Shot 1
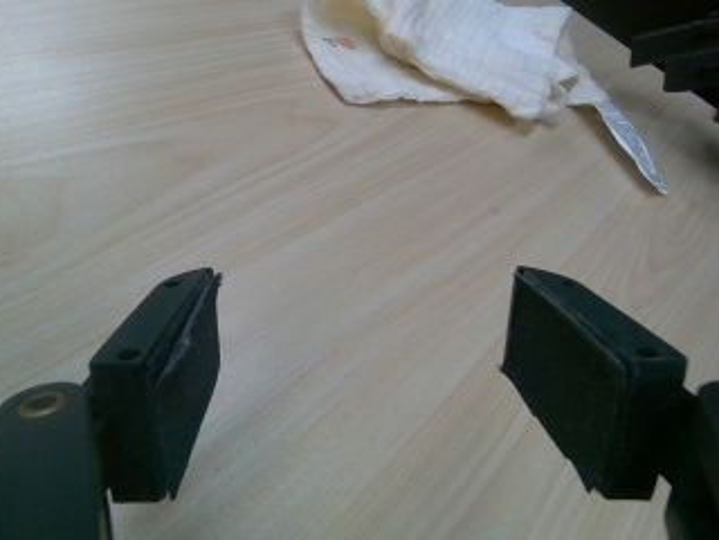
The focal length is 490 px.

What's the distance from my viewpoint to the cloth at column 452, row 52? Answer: 31.4 centimeters
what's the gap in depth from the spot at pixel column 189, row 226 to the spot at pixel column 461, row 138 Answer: 11.2 centimeters
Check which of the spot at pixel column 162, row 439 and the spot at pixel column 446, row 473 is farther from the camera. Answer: the spot at pixel column 446, row 473
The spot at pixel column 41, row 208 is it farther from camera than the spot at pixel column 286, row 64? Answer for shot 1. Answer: no
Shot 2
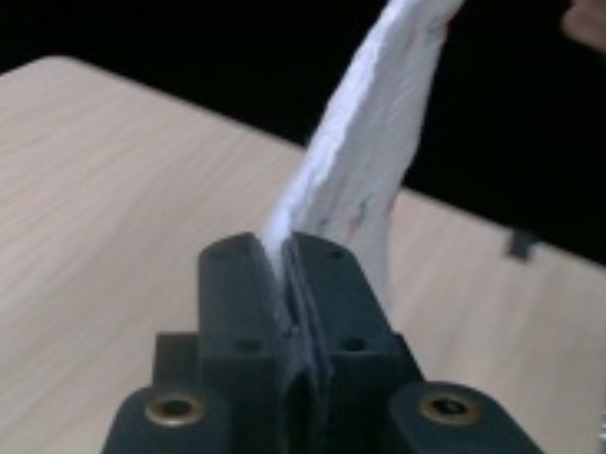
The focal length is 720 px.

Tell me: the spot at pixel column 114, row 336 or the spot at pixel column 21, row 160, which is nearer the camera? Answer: the spot at pixel column 114, row 336
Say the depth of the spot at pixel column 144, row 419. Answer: 6.8 centimeters
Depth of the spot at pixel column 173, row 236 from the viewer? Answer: 53.7 centimeters
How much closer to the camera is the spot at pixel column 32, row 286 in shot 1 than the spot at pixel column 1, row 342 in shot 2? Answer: 27.2 centimeters
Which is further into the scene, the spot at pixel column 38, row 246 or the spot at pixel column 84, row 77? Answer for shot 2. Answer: the spot at pixel column 84, row 77
